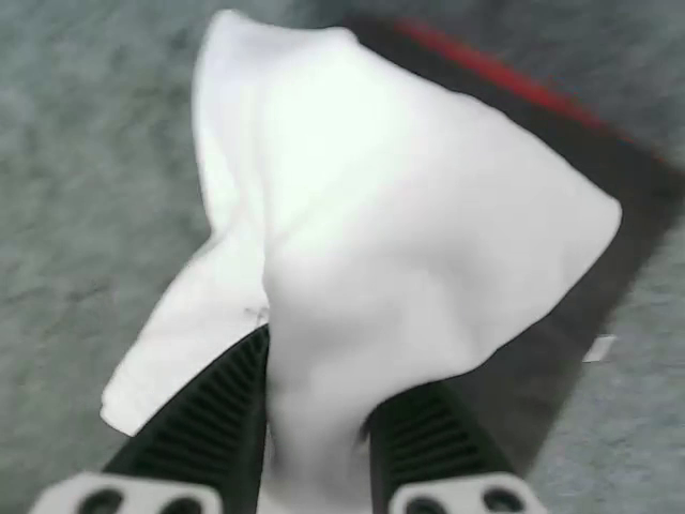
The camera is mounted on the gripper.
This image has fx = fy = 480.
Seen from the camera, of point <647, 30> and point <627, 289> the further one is point <627, 289>.
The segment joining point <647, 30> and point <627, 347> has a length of 158 millimetres.
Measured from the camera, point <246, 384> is 104 millimetres away.
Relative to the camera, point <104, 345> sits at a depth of 233 millimetres.
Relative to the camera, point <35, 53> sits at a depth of 197 millimetres.
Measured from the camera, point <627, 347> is 262 millimetres away.
